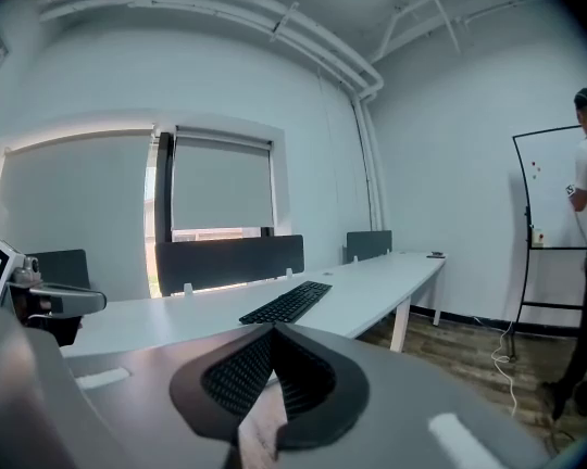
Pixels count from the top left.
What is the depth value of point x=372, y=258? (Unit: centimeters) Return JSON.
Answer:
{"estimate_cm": 138.8}
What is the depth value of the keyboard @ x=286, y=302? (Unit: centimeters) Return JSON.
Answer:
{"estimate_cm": 52.3}
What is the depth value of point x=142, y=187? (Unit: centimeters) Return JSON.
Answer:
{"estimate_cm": 67.2}
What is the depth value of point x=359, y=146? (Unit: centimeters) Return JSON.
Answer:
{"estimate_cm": 165.3}
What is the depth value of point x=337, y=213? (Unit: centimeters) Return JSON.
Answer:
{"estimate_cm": 133.2}
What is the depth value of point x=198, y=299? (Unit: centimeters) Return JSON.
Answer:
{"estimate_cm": 59.0}
